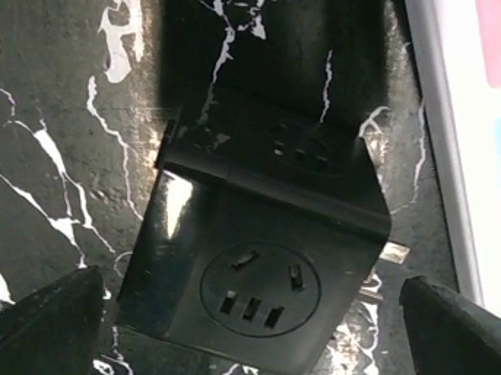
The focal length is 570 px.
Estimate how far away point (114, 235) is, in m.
0.211
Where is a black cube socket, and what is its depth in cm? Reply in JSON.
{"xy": [266, 229], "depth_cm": 13.7}
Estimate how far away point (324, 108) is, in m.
0.185
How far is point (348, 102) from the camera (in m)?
0.183
